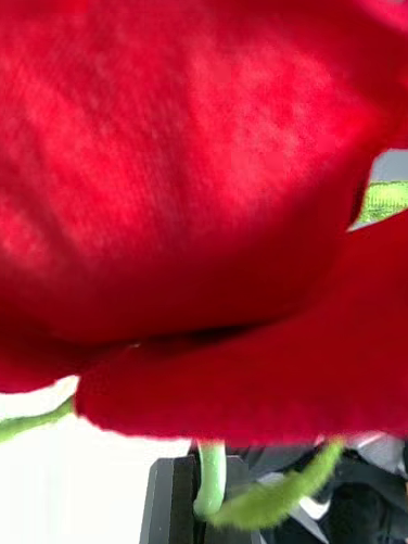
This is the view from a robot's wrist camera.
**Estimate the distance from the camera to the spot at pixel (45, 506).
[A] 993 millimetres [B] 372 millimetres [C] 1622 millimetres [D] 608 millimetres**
[B] 372 millimetres

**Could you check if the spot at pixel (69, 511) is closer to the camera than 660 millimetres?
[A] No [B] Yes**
[B] Yes

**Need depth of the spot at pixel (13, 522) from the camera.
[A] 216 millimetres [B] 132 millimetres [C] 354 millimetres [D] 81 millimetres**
[C] 354 millimetres

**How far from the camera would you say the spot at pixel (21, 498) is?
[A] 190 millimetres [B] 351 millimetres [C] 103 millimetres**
[B] 351 millimetres

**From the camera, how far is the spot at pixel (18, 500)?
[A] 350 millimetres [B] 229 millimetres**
[A] 350 millimetres

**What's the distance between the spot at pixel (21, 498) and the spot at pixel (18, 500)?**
2 millimetres

